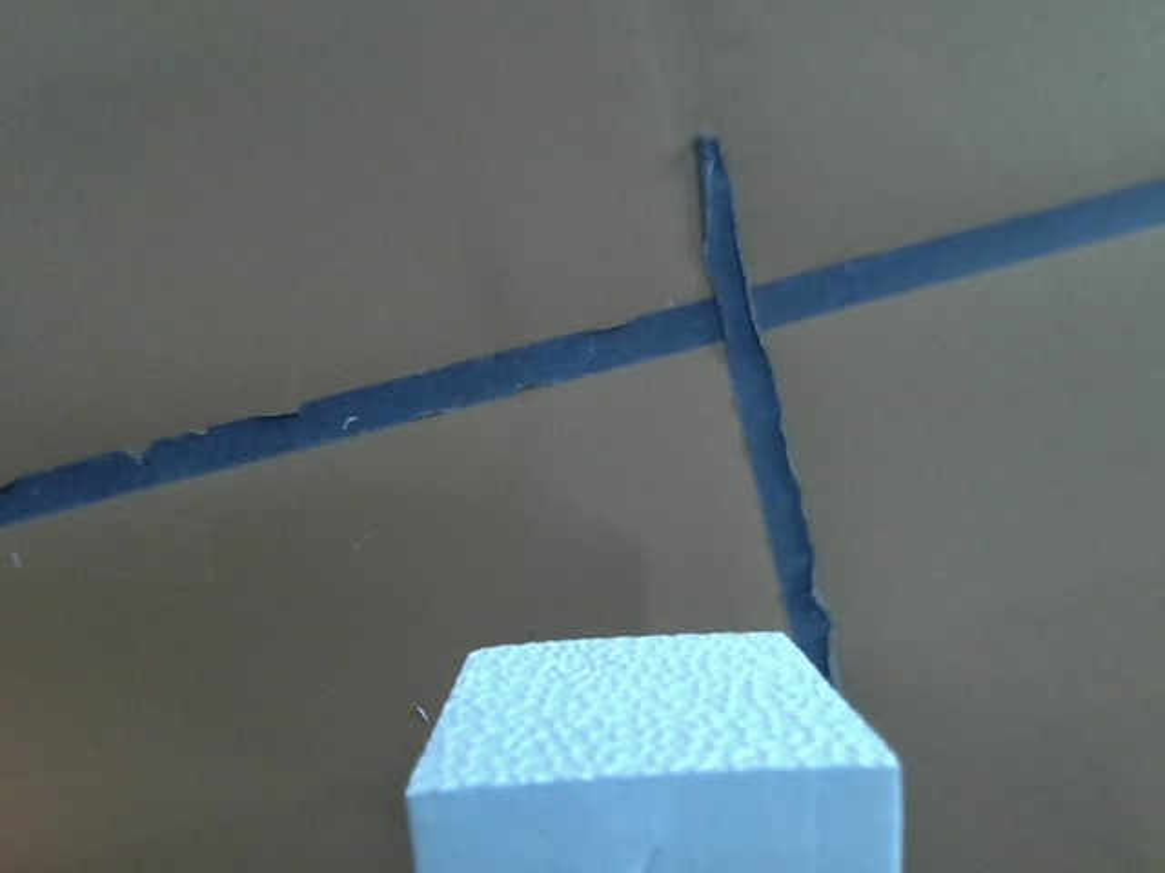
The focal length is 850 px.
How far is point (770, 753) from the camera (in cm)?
10.7
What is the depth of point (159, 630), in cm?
18.5
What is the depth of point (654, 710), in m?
0.119
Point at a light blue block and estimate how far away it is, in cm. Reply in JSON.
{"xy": [688, 753], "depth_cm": 10.6}
